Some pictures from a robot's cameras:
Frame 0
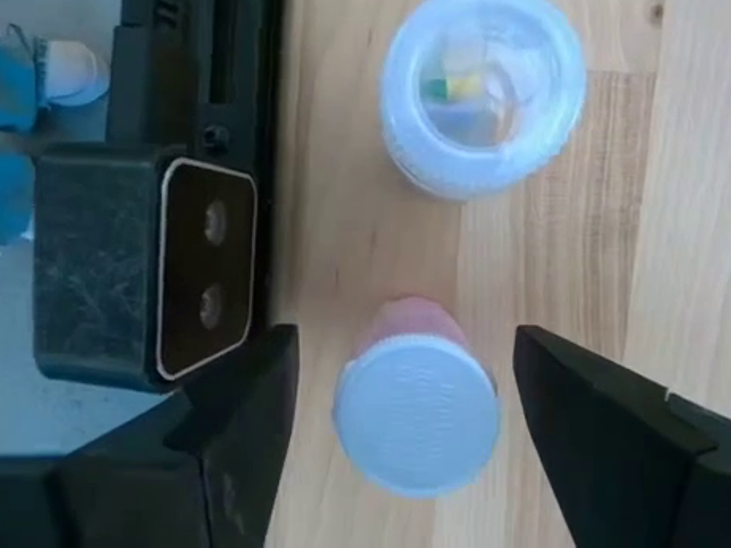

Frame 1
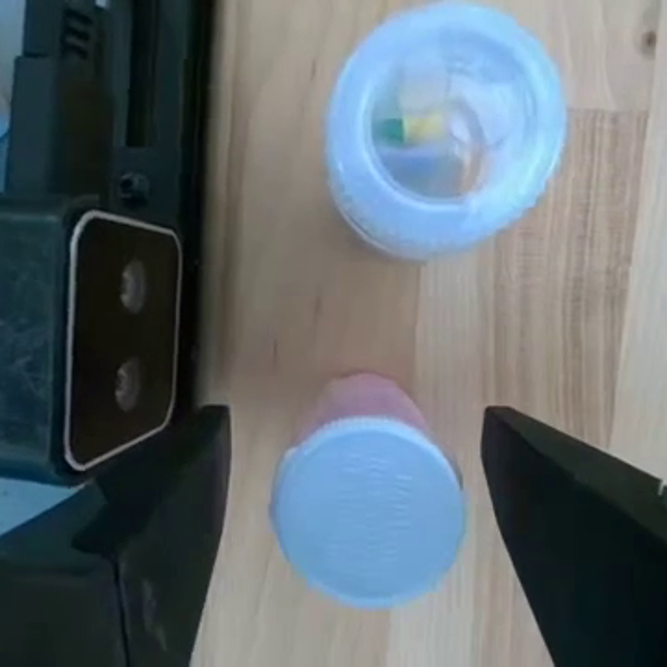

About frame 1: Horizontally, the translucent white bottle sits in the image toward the right.
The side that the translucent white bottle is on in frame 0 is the right.
